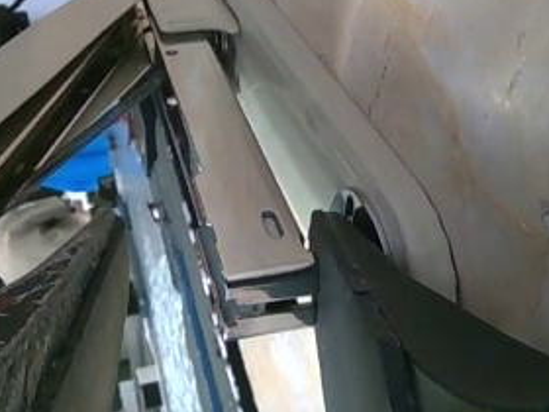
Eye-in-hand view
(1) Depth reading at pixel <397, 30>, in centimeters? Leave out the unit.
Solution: 13.1
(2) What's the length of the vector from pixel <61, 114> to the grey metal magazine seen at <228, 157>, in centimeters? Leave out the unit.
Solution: 5.2
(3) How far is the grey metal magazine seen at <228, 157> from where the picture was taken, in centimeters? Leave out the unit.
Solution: 15.2
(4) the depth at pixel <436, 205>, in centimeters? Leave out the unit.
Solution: 13.1
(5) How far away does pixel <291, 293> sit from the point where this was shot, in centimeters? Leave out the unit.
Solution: 13.6
